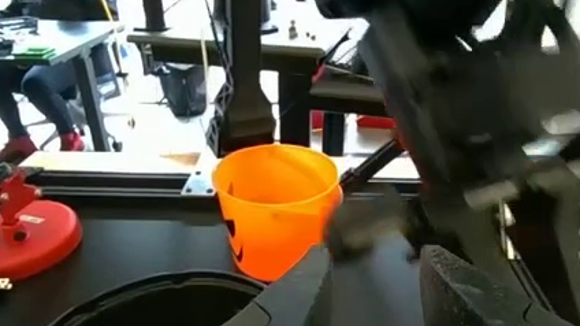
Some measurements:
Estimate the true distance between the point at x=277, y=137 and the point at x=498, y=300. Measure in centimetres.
About 100.4 centimetres, straight-line.
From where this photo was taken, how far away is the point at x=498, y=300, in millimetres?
It's 71 millimetres away.
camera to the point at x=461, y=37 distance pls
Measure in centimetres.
The point at x=461, y=37 sits about 23.0 centimetres away.
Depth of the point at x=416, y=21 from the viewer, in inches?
I'd say 9.5 inches.
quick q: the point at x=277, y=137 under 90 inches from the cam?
Yes.
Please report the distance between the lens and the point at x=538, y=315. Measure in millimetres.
Looks like 64 millimetres.
